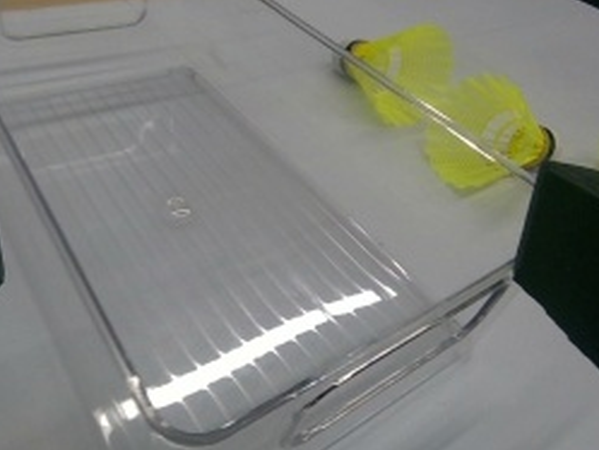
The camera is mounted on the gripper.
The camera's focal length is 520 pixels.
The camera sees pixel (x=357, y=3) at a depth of 20.2 inches.
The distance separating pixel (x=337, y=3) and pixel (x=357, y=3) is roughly 0.9 inches.
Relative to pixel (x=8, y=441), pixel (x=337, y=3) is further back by 13.5 inches.
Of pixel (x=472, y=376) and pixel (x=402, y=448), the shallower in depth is pixel (x=402, y=448).
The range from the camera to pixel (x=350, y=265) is 10.0 inches.
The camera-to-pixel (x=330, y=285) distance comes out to 9.5 inches.
